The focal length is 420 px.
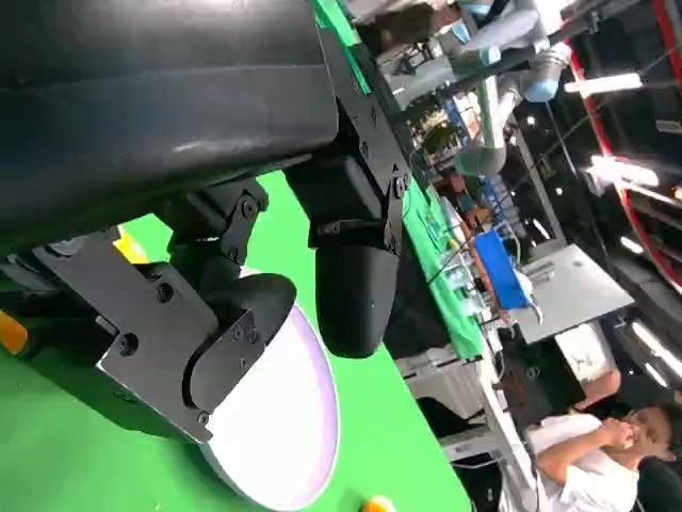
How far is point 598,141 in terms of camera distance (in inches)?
214.82

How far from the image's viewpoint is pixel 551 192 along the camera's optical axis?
5732mm

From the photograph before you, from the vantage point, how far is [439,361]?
1.108 m

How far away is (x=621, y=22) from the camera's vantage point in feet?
14.033

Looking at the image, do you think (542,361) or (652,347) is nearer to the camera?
(542,361)

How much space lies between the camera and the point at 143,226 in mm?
320

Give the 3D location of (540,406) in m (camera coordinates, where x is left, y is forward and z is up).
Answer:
(-0.607, 1.304, -0.469)

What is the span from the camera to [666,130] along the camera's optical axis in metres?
4.351

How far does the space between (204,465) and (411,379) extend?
0.942m

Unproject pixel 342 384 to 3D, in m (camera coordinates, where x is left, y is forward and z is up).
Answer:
(0.005, 0.500, -0.151)

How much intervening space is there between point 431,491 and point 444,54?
4.530ft

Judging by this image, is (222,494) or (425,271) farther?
(425,271)

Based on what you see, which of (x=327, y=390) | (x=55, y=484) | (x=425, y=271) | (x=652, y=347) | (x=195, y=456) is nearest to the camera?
(x=55, y=484)

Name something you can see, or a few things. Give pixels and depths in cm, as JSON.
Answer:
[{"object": "plate", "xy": [289, 428], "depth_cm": 36.0}]

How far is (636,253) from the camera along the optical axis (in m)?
5.608

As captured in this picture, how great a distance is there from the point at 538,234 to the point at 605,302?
4.895m

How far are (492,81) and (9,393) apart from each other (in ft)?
5.189

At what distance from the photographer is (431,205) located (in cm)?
148.2
